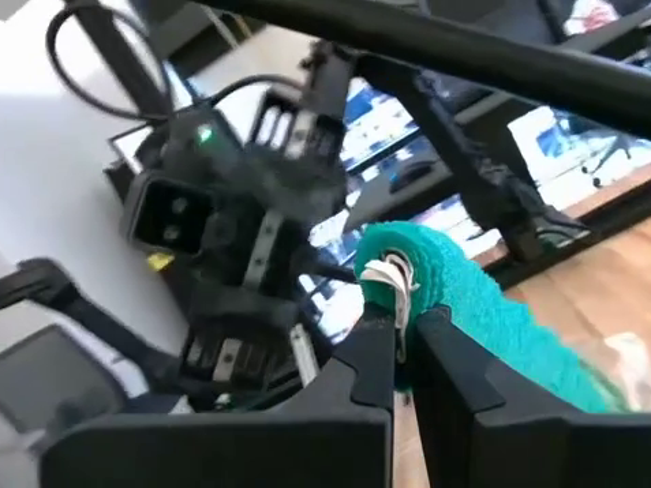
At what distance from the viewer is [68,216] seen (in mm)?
2749

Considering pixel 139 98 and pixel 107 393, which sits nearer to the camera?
pixel 139 98

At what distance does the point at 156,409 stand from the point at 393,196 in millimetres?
1805

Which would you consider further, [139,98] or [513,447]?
[139,98]

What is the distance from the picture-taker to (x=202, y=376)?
0.907 ft

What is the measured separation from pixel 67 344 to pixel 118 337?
198.4 cm

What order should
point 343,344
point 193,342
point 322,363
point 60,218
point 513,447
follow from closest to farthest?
point 513,447 → point 343,344 → point 193,342 → point 322,363 → point 60,218

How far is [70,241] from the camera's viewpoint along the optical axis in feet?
8.931

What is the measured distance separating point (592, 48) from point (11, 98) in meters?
3.028

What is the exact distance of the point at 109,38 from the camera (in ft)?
1.959

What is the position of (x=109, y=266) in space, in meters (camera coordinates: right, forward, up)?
(-1.310, 2.815, -0.139)

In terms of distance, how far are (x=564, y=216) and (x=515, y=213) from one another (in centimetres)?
10.0

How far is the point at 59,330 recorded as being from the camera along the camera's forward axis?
2411mm

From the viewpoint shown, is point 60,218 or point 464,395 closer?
point 464,395

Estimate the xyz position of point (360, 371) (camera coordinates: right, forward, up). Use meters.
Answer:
(0.006, 0.070, -0.020)

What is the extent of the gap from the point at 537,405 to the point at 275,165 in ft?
0.774

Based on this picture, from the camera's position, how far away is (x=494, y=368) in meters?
0.069

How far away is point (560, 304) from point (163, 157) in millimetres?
478

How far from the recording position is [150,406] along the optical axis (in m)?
2.276

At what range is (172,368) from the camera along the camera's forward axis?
77.1 cm

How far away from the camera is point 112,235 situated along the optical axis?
2.865m

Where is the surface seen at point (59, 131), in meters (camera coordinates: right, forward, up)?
(-1.613, 2.824, 0.685)

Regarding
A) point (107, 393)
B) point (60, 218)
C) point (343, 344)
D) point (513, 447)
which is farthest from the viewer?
point (60, 218)
